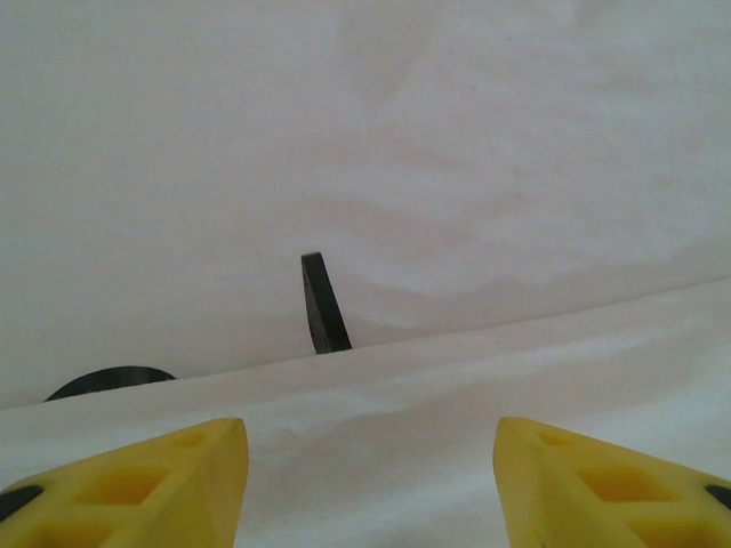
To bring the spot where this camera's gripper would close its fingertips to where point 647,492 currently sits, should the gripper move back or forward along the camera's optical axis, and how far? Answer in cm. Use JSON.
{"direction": "back", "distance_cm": 2.6}

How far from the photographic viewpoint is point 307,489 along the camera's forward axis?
131 mm

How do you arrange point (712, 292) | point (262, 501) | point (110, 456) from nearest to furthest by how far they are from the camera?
point (110, 456) → point (262, 501) → point (712, 292)

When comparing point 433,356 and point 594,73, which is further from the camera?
point 594,73

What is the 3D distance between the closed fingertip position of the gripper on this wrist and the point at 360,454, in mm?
47

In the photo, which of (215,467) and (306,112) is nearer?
(215,467)

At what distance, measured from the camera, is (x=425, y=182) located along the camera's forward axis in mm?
148

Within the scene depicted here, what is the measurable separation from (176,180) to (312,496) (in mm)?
103

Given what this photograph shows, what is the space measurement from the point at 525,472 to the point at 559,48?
0.490 ft

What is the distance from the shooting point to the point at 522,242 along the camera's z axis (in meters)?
0.15

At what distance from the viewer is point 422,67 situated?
0.15 meters

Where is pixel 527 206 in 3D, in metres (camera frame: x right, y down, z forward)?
(0.054, -0.022, 0.153)

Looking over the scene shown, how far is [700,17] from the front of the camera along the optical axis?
0.568 ft

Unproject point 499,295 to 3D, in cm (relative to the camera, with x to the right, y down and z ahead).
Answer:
(4.3, 0.8, 14.8)

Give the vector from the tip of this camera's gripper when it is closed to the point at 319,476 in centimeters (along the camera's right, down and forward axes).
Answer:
(-1.6, 2.6, 3.9)

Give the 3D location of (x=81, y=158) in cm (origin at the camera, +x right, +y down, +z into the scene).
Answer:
(-8.5, -3.3, 13.1)

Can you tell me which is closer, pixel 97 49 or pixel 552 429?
pixel 552 429

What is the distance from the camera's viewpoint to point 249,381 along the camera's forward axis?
132 mm

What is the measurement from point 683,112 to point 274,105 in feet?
0.50

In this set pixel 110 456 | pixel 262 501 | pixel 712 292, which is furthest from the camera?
pixel 712 292

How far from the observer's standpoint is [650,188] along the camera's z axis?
0.16 m

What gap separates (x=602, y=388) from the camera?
0.15 meters

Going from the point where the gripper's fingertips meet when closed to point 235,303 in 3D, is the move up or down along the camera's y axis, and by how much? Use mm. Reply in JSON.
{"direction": "up", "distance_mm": 25}

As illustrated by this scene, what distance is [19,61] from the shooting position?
13.1cm

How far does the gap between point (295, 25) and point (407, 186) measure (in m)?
0.07

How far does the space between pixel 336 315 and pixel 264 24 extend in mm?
97

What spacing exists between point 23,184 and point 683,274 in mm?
218
